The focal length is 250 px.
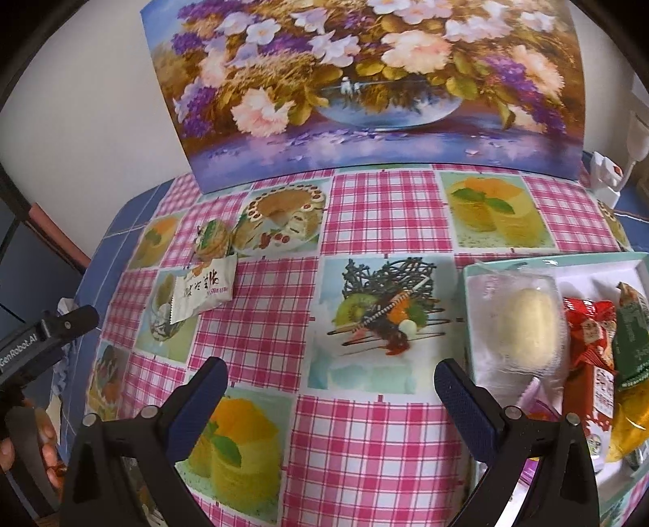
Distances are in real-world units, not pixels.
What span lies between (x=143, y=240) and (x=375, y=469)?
0.484 metres

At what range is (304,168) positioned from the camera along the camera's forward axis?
0.991ft

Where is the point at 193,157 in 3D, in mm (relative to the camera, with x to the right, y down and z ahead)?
(-210, -200, 310)

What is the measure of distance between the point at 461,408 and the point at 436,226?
0.590ft

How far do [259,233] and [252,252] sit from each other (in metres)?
0.027

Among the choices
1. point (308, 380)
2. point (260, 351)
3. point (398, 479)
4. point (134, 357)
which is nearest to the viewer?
point (398, 479)

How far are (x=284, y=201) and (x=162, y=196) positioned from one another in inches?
13.87

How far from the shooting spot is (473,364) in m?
0.126

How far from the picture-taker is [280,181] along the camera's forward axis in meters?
0.314

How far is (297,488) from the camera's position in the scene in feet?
0.447

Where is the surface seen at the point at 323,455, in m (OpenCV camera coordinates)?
(-0.003, 0.120, 0.146)

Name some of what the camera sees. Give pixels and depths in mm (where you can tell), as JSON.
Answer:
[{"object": "white packet", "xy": [205, 290], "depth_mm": 224}, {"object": "clear-wrapped round biscuit", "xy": [213, 239]}, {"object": "large flower painting", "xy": [365, 81], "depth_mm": 203}, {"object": "wrapped pale bun", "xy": [527, 324], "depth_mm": 115}, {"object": "mint-rimmed white tray", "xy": [471, 272], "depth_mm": 155}]

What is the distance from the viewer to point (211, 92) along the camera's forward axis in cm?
23.0

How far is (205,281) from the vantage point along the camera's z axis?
9.06 inches

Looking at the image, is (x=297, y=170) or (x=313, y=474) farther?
(x=297, y=170)

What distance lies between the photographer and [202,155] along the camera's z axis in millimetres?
306

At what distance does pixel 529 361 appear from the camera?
0.112 m

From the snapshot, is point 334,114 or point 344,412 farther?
point 334,114
